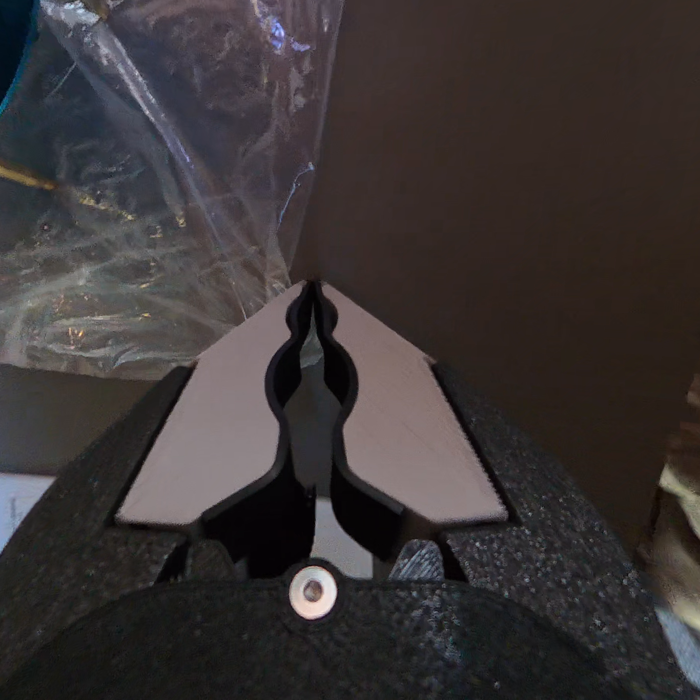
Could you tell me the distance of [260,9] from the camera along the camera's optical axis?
14.3 cm

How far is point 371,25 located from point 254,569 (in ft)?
0.663

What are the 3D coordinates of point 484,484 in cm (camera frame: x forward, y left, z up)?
(7.3, -2.2, -2.2)

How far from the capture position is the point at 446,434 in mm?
81

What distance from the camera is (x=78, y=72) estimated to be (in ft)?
0.492

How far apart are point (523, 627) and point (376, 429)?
0.121 feet

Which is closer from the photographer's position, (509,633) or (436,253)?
(509,633)

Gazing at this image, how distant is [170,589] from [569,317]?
142mm

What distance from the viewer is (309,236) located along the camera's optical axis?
0.151 m

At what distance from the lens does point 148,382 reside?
0.535ft

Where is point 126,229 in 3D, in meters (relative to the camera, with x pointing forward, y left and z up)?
(0.156, 0.089, 0.048)

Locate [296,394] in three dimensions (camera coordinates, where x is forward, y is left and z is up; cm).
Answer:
(15.9, 2.1, -1.7)

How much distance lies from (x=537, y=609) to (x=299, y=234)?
0.129 metres

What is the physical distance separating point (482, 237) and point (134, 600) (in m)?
0.140

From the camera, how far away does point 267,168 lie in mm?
149

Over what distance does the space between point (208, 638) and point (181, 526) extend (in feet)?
0.060

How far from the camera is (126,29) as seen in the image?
147 millimetres

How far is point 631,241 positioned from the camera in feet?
0.470

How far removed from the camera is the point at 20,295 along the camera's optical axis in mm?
163
